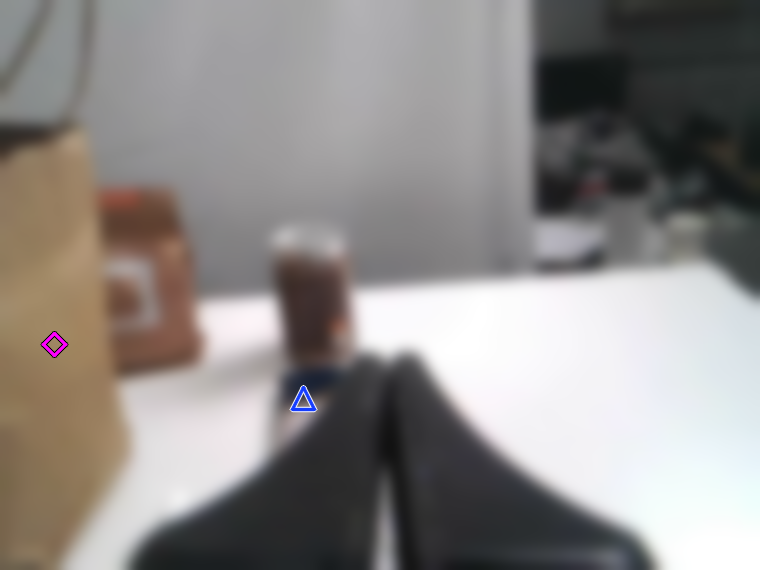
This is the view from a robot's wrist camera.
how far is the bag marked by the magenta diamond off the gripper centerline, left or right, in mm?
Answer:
Left by 177 mm
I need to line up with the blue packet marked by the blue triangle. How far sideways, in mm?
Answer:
Left by 60 mm
